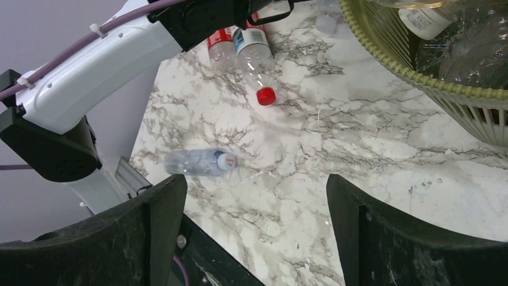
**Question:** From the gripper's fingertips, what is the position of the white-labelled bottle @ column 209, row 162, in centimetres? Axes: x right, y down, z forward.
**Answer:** [-10.6, 2.0, 41.6]

